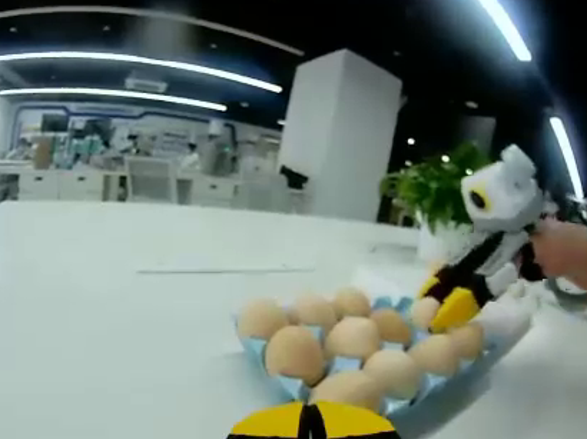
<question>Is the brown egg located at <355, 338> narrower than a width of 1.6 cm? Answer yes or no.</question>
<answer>no</answer>
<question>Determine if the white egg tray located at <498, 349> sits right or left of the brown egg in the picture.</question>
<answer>right</answer>
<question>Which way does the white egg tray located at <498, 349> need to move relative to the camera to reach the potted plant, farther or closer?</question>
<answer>farther</answer>
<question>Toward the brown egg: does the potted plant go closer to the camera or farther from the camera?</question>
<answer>closer</answer>
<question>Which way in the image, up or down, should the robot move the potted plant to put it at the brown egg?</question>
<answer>down</answer>
